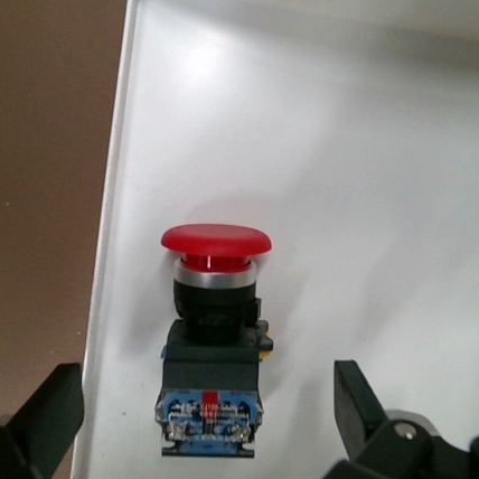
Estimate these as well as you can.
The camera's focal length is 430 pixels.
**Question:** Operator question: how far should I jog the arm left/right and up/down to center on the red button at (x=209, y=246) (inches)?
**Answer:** Slide 0.1 inches to the right and 2.0 inches up.

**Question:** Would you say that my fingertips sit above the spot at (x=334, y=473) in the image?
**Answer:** Yes.

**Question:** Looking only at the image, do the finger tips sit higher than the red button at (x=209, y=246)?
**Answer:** No.

